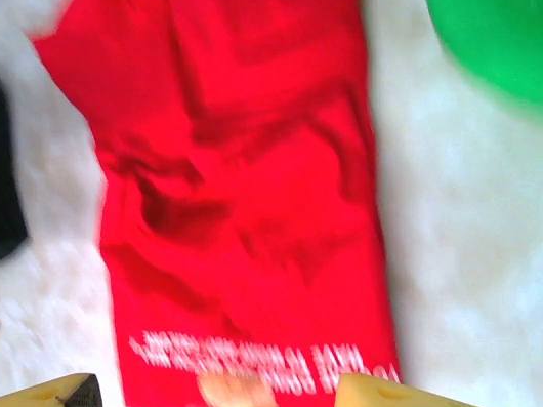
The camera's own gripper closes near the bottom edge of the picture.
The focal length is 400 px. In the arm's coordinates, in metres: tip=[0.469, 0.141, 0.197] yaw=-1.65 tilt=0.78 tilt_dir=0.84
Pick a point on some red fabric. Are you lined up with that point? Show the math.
Red fabric: pixel (220, 98)
Spot straight below the gripper: (403, 298)
Gap right in the picture ≈ -0.109 m
Gap up in the picture ≈ 0.130 m
Picture right, in the arm's axes = (cos(yaw), sin(yaw)) = (cos(-1.65), sin(-1.65)) = (-0.079, -0.997)
Picture up, in the arm's axes = (-sin(yaw), cos(yaw)) = (0.997, -0.079)
Move = gap right × picture right + gap up × picture up = -0.109 × (-0.079, -0.997) + 0.130 × (0.997, -0.079) = (0.138, 0.098) m
Goal = tip + move = (0.469, 0.141) + (0.138, 0.098) = (0.607, 0.239) m
Length of the move = √(0.138² + 0.098²) = 0.169 m
Lined up (within 0.02 m)? 0.169 ≥ 0.02, so no
